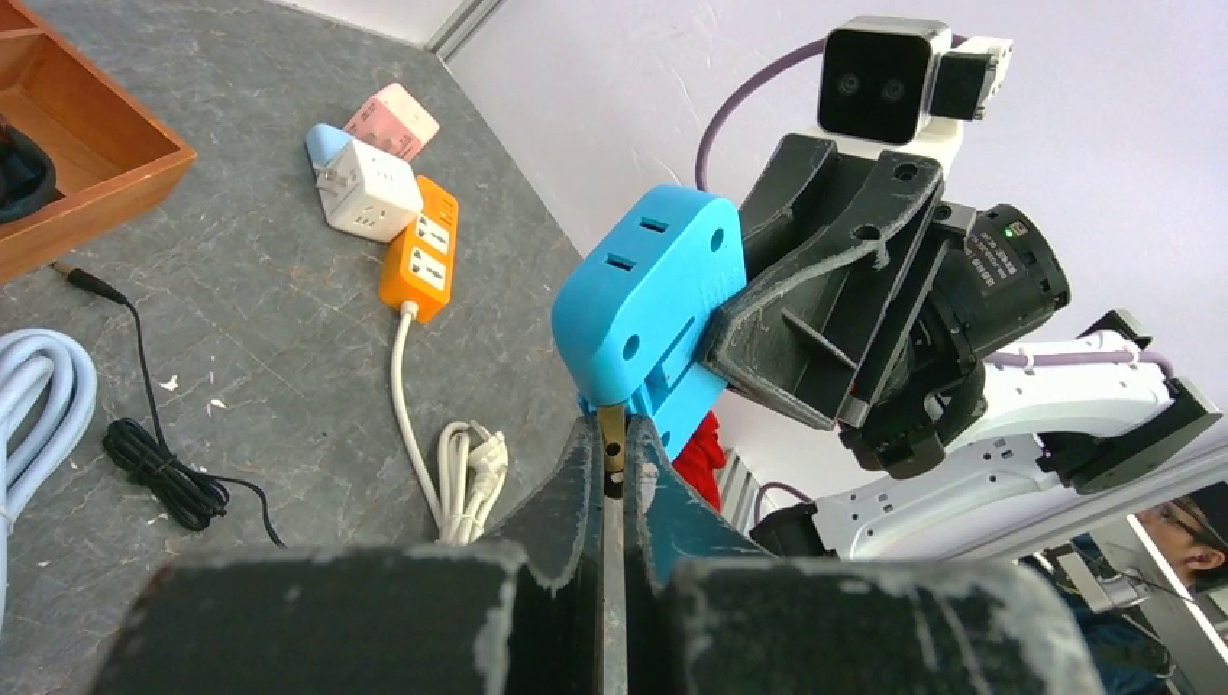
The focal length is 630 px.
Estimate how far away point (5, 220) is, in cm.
25.4
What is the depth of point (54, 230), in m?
0.297
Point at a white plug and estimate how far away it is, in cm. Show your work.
Location: (364, 181)
Opposite edges: (320, 172), (417, 215)
Apparent size = sqrt((417 - 320)**2 + (215 - 172)**2) = 106 px
True size ~ 8.1 cm
Depth = focal length * true size / apparent size = 630 * 8.1 / 106 = 48.1 cm
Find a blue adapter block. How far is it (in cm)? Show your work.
Location: (662, 271)
Opposite edges: (605, 404), (720, 198)
Apparent size = sqrt((720 - 605)**2 + (404 - 198)**2) = 236 px
True size ~ 5.4 cm
Depth = focal length * true size / apparent size = 630 * 5.4 / 236 = 14.4 cm
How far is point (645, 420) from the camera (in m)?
0.138
